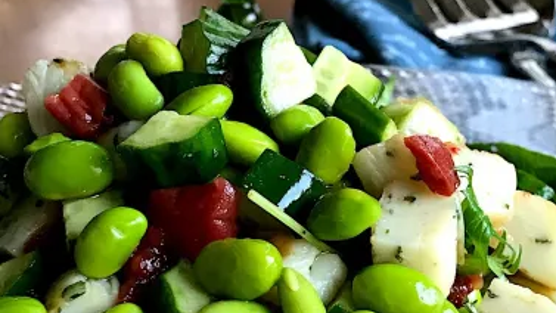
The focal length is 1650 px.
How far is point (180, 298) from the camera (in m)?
0.262
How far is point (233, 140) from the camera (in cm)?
27.9
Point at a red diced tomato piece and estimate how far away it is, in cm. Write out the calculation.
Pixel: (195, 214)
Endpoints: (154, 223), (238, 205)
Apparent span = sqrt((238 - 154)**2 + (223 - 205)**2) = 86 px
True span ~ 1.4 cm
Depth = focal length * true span / apparent span = 1650 * 1.4 / 86 = 26.9 cm
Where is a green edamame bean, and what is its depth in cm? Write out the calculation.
Pixel: (398, 296)
Endpoints: (354, 279), (441, 312)
Apparent span = sqrt((441 - 354)**2 + (312 - 279)**2) = 93 px
True span ~ 1.5 cm
Depth = focal length * true span / apparent span = 1650 * 1.5 / 93 = 26.6 cm
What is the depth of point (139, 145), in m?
0.272
